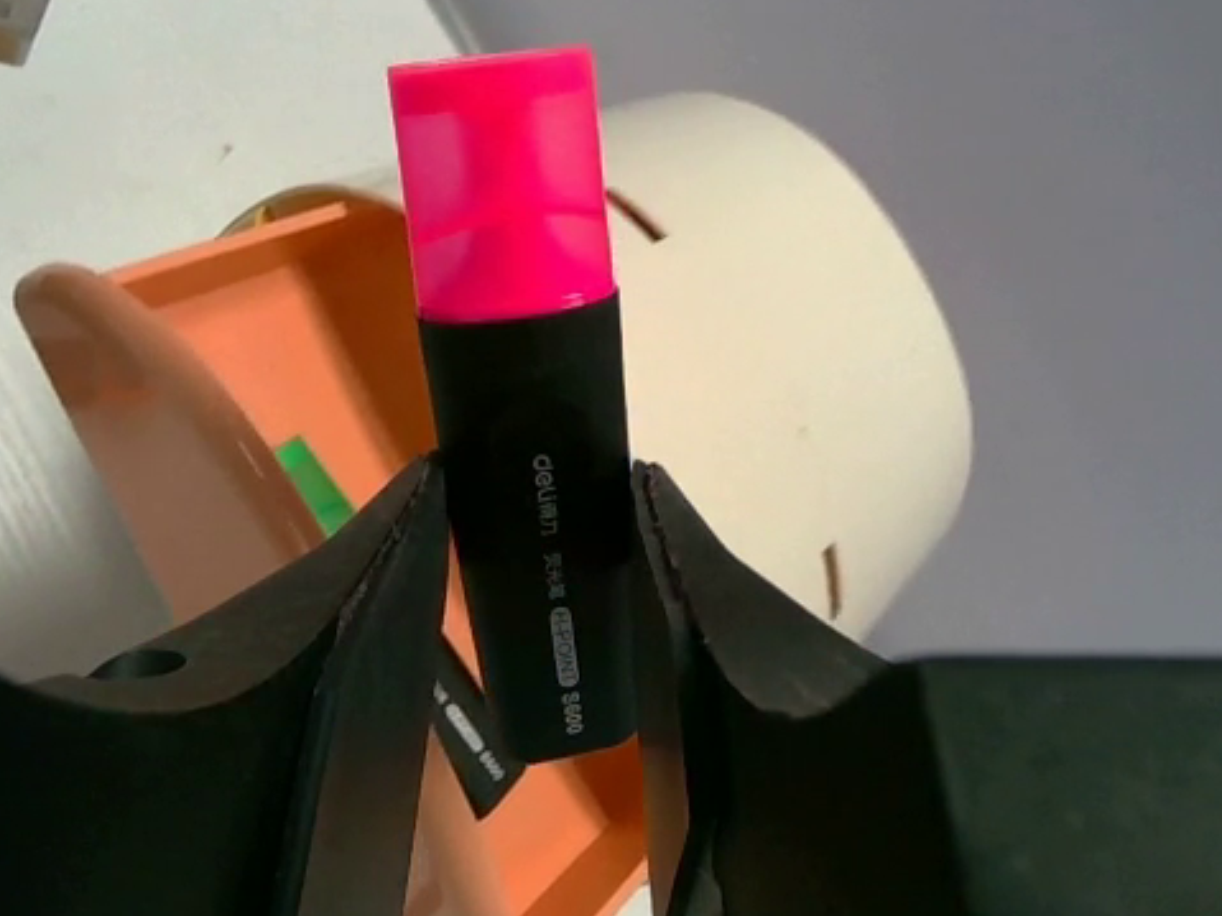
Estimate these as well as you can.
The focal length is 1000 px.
Input: Find the distance between the pink highlighter at column 526, row 486 and the open orange drawer at column 251, row 330.
A. 0.093 m
B. 0.150 m
C. 0.240 m
D. 0.058 m
Output: B
Input: Estimate the pink highlighter's real width, not how big it looks in the image.
A. 0.013 m
B. 0.050 m
C. 0.026 m
Output: C
Input: Seen from the camera, which is farther off, the pink highlighter or the open orange drawer?
A. the pink highlighter
B. the open orange drawer
Output: B
